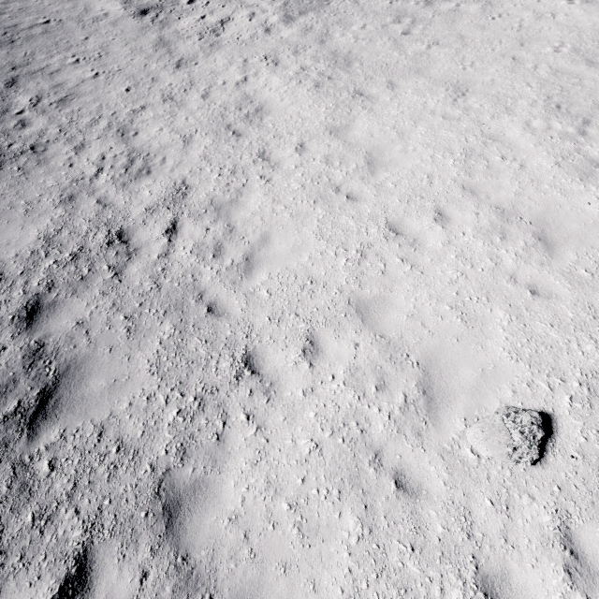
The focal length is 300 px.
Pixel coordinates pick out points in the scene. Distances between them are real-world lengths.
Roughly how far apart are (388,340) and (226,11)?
16159 millimetres

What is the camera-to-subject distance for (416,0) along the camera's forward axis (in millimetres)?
12969

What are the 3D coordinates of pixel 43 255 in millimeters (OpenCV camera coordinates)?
(-5172, -898, 6051)

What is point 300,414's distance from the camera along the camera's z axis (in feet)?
15.3

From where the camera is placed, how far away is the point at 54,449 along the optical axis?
4.23 meters

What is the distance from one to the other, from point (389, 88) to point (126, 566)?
12546mm

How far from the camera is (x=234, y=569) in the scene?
3670mm

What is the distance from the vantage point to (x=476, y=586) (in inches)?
139

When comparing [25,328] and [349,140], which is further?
[349,140]

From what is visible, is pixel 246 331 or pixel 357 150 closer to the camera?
pixel 246 331

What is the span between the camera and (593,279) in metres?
5.49

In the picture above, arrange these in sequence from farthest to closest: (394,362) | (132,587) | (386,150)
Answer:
(386,150) → (394,362) → (132,587)

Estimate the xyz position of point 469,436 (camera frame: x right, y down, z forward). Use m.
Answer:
(2.43, 1.97, 4.29)

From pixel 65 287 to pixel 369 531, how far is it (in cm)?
649

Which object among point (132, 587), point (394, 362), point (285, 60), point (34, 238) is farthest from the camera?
point (285, 60)

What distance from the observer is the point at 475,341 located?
5078 millimetres

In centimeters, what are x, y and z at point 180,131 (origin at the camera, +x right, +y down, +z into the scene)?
(-343, -483, 862)

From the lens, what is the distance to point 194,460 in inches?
170

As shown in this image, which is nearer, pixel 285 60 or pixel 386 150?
pixel 386 150

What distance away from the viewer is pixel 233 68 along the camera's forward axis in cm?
1059

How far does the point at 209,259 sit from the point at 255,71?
8.35 m

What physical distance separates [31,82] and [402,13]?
13.9 metres

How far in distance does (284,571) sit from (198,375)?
9.39ft
